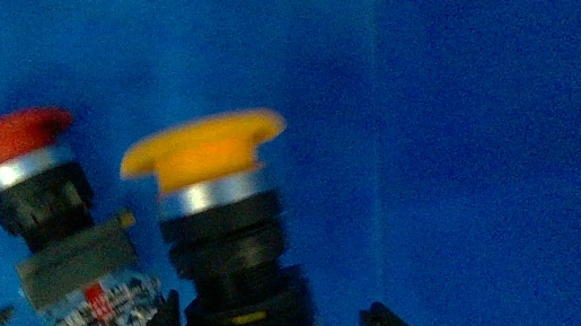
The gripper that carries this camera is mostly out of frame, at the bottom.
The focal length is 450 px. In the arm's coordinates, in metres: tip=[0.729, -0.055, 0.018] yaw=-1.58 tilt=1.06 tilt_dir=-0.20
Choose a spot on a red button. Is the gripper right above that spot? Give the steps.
Red button: at (42, 223)
Spot straight below the gripper: (267, 317)
Error right in the image ≈ -0.053 m
Error up in the image ≈ 0.028 m
Image right, in the arm's axes = (cos(yaw), sin(yaw)) = (cos(-1.58), sin(-1.58)) = (-0.009, -1.000)
Image up, in the arm's axes = (-sin(yaw), cos(yaw)) = (1.000, -0.009)
Move = error right × image right + error up × image up = -0.053 × (-0.009, -1.000) + 0.028 × (1.000, -0.009) = (0.028, 0.053) m
Goal = tip + move = (0.729, -0.055) + (0.028, 0.053) = (0.757, -0.002) m
Distance to move = √(0.028² + 0.053²) = 0.060 m
Lined up (within 0.02 m)? 0.060 ≥ 0.02, so no
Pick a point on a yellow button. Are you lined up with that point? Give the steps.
Yellow button: at (216, 257)
Spot straight below the gripper: (267, 317)
Error right in the image ≈ -0.014 m
Error up in the image ≈ 0.010 m
Image right, in the arm's axes = (cos(yaw), sin(yaw)) = (cos(-1.58), sin(-1.58)) = (-0.009, -1.000)
Image up, in the arm's axes = (-sin(yaw), cos(yaw)) = (1.000, -0.009)
Move = error right × image right + error up × image up = -0.014 × (-0.009, -1.000) + 0.010 × (1.000, -0.009) = (0.010, 0.014) m
Goal = tip + move = (0.729, -0.055) + (0.010, 0.014) = (0.739, -0.041) m
Distance to move = √(0.010² + 0.014²) = 0.017 m
Lined up (within 0.02 m)? 0.017 < 0.02, so yes
